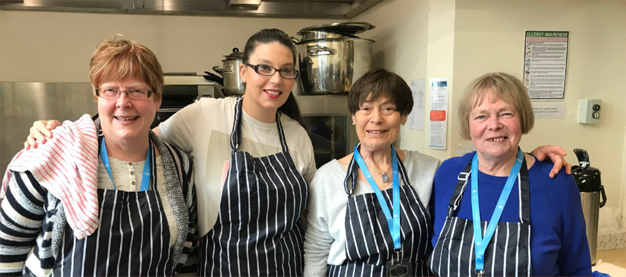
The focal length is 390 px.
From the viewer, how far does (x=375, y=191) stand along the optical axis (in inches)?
52.9

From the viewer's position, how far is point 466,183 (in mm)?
1268

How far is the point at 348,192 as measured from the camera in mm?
1329

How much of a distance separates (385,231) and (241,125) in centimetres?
63

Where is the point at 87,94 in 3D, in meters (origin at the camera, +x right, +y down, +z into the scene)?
(-1.27, -0.25, 2.19)

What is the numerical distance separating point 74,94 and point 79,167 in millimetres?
1392

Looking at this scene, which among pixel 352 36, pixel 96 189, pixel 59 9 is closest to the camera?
pixel 96 189

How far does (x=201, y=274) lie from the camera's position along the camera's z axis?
1368 millimetres

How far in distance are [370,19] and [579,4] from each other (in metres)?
1.14

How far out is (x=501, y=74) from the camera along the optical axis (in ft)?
4.01

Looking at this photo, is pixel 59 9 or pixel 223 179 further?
pixel 59 9

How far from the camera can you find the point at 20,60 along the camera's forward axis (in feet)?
8.44

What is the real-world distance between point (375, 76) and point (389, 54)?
0.96m

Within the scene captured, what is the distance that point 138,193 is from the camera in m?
1.12

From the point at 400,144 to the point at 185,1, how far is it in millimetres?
1770

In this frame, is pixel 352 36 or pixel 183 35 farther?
pixel 183 35

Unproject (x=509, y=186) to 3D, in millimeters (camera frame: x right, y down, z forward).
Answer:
(602, 146, 1193)

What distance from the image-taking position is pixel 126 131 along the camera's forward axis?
1083mm

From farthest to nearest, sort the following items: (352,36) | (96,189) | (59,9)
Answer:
(59,9) > (352,36) > (96,189)

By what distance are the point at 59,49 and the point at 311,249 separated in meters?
2.30

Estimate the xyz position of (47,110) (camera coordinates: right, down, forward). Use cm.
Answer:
(-147, -15, 216)

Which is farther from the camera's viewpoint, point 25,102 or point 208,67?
point 208,67

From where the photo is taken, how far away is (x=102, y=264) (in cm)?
105
